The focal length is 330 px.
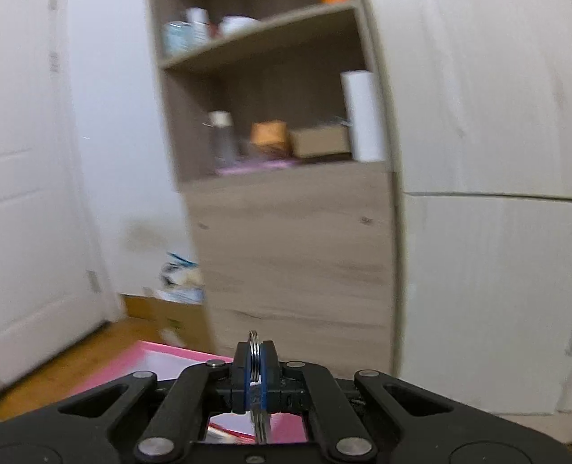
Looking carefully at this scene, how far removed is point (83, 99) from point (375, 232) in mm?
1412

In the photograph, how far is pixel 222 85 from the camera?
910 mm

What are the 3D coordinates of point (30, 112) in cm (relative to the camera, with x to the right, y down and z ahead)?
(-106.5, -56.5, 106.8)

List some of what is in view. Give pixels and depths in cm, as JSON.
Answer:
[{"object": "shelves", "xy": [259, 54], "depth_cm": 75.1}]

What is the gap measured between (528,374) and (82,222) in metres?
1.694

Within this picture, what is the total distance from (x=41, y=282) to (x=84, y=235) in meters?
0.317

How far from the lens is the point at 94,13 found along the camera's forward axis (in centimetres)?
109.9

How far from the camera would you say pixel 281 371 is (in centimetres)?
9.8

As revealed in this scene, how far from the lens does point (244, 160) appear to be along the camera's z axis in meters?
0.786

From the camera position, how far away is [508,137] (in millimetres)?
416

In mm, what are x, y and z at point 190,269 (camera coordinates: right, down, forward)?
(-343, 133, 1170)

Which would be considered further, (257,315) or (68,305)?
(68,305)

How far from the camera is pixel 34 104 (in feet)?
3.548

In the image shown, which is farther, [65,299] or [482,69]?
[65,299]

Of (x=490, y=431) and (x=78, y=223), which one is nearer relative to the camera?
(x=490, y=431)

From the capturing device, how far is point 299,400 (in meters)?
0.085

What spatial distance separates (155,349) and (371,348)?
0.437 m

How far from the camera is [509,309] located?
1.542ft
